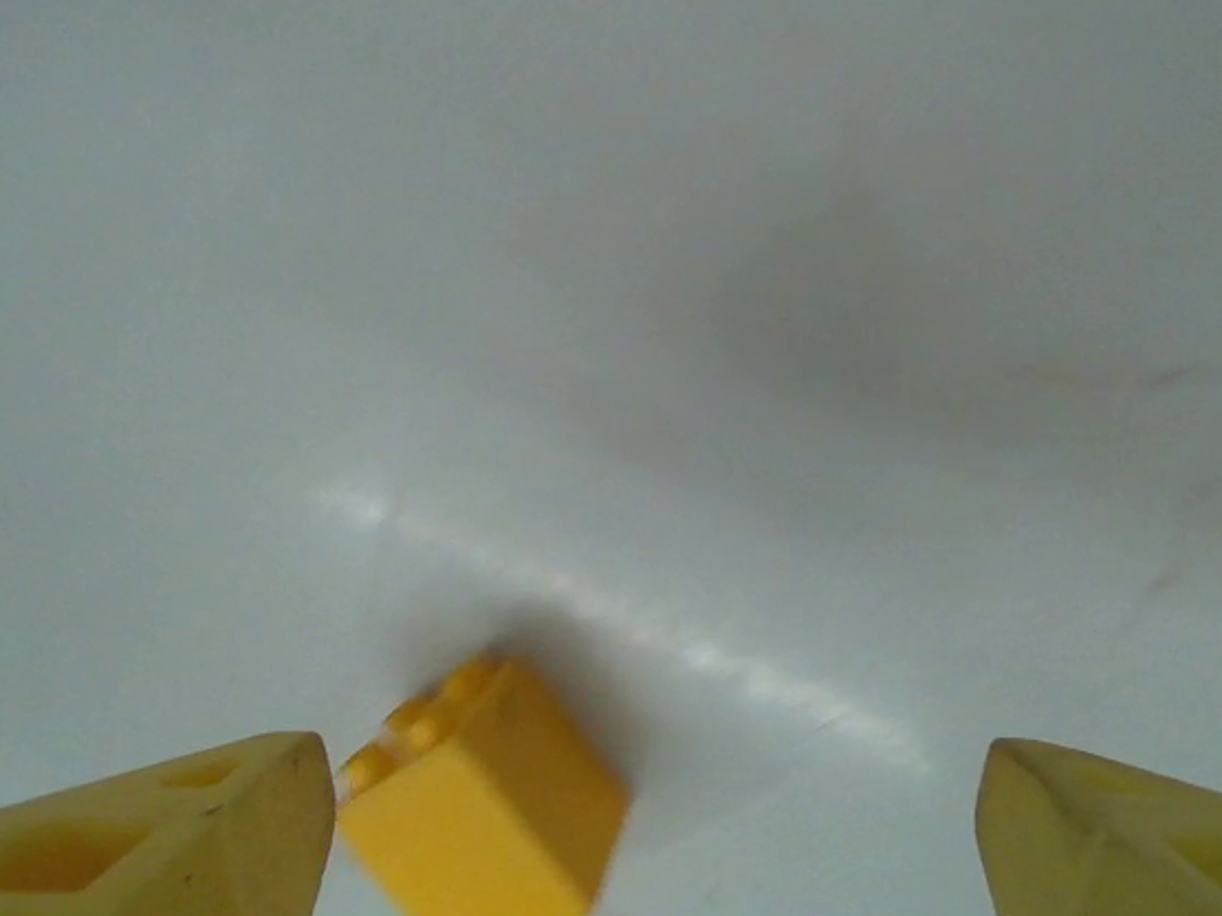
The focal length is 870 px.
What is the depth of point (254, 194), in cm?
15.6
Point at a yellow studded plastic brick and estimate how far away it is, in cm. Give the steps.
Position in the image: (496, 815)
Endpoints: (387, 893), (584, 740)
Span in pixels = √((584 − 387)² + (893 − 740)²) = 249 px
Real span ≈ 4.3 cm
Depth = focal length × real span ÷ span in pixels = 870 × 4.3 ÷ 249 = 15.0 cm
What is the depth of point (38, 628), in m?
0.189
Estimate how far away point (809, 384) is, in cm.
14.6
